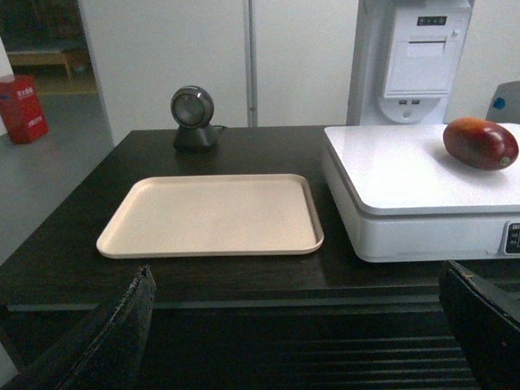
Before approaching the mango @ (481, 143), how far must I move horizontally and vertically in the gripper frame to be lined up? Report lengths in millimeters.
Aligning the claw with the mango @ (481, 143) in the end effector's frame takes 257 millimeters to the right and 80 millimeters down.
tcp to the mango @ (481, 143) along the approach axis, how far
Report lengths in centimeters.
32.2 centimeters in the pointing direction.
